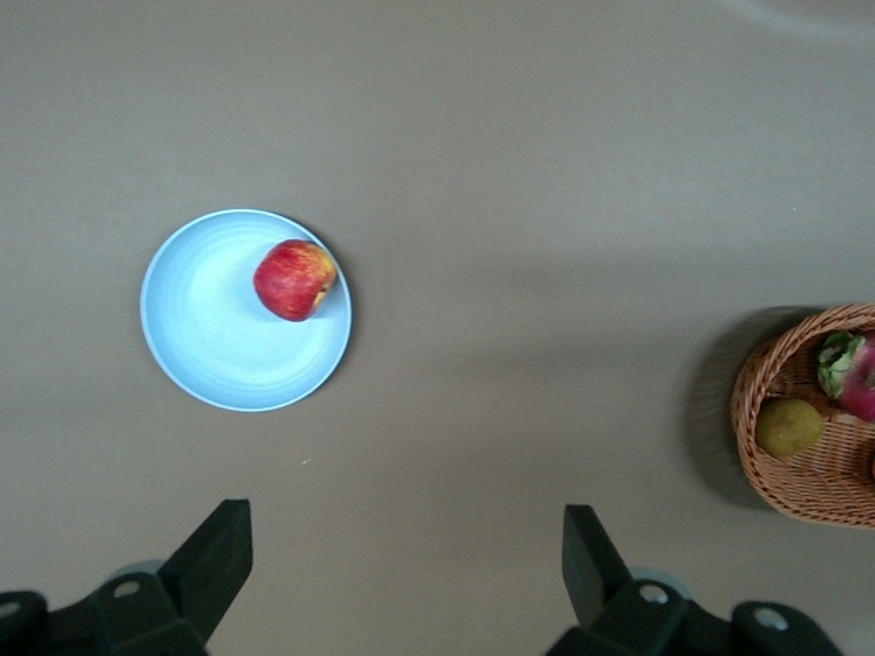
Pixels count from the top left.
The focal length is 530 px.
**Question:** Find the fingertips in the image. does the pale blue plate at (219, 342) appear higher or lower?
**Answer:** The pale blue plate at (219, 342) is higher in the image.

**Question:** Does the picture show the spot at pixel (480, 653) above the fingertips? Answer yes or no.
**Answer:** No.

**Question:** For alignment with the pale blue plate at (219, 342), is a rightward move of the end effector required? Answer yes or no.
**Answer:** No

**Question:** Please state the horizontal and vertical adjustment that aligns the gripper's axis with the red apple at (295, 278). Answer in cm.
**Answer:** Shift 11.9 cm to the left and 8.4 cm up.

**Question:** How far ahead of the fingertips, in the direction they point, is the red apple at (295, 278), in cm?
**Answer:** About 31.2 cm, forward only.

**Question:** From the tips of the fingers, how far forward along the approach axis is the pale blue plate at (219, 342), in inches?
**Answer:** 14.8 in ahead.

